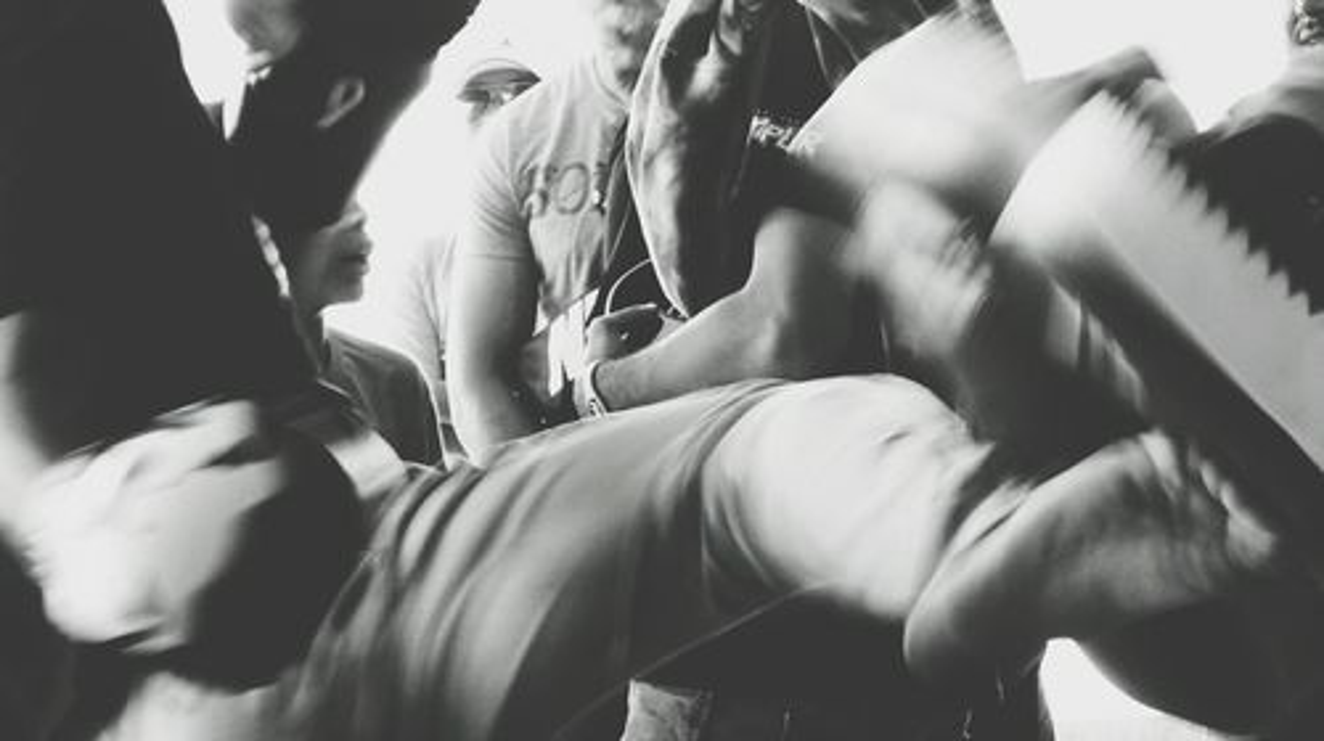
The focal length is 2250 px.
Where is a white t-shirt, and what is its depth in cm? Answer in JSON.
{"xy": [549, 199], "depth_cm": 325.4}
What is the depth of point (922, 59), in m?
2.876
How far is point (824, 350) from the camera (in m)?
2.902
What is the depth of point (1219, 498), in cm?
264.8
